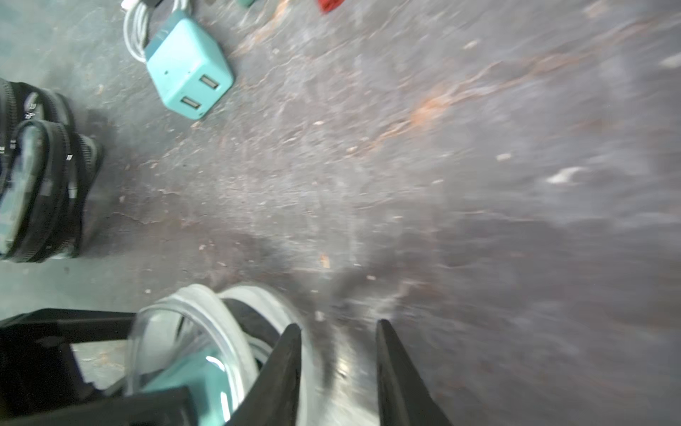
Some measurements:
- depth reading for the teal adapter: 13.7 centimetres
- wrist image vertical delta from the tool axis to the teal adapter: Up: 9.3 centimetres
- the teal adapter horizontal offset from tool tip: Left: 8.6 centimetres
